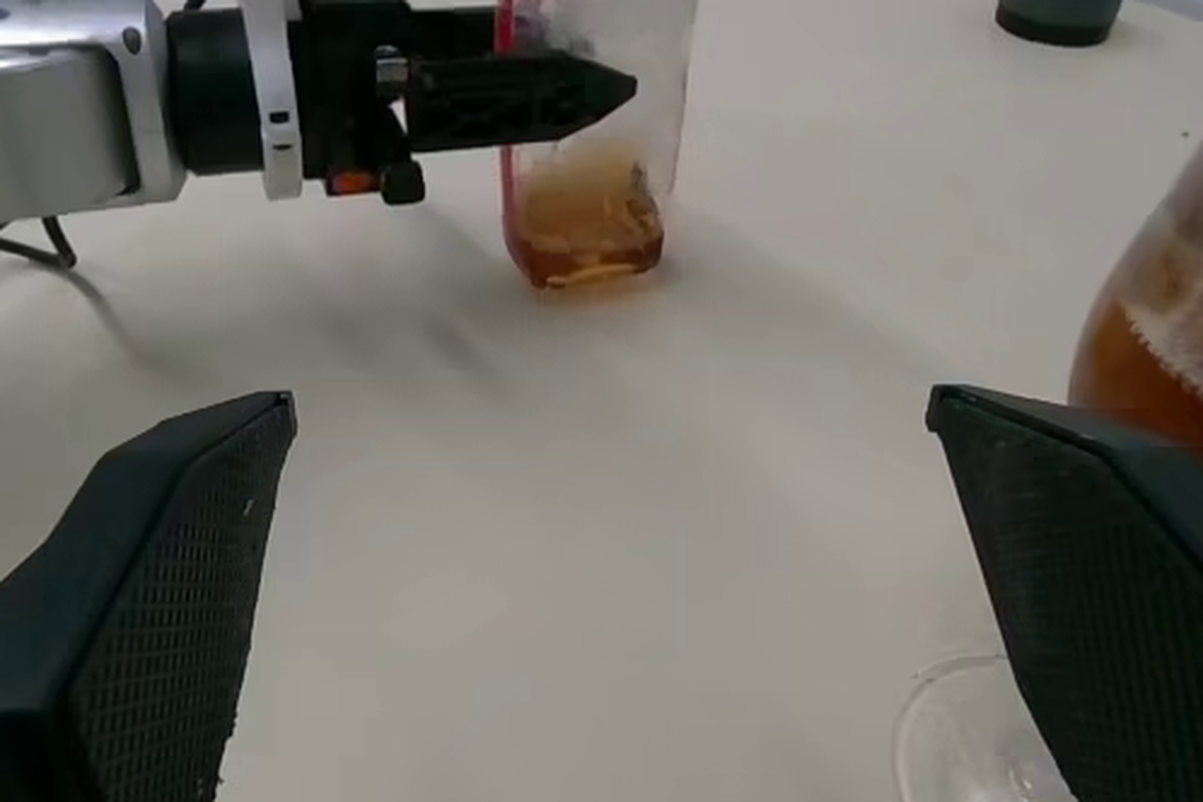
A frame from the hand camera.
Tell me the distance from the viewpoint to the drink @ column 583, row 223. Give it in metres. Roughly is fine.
0.34 m
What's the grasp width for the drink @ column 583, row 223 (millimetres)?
54 mm
